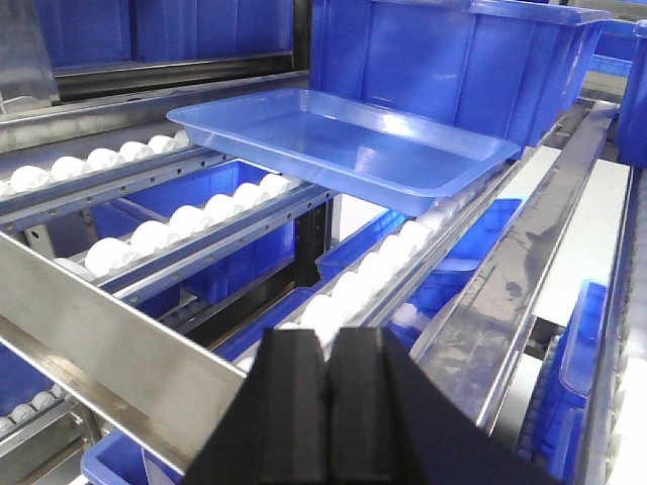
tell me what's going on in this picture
a shallow plastic tray rests on metal tracks lined with rollers, with more plastic containers behind and below and a dark gripper at the bottom edge.
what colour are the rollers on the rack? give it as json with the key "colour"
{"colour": "white"}
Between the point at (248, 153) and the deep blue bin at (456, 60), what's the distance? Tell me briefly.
Around 28.6 centimetres.
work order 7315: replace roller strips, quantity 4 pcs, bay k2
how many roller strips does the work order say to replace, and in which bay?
4 pcs, bay k2
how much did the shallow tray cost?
can't tell from a photo
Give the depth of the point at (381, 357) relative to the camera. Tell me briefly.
Maybe 10.0 centimetres.
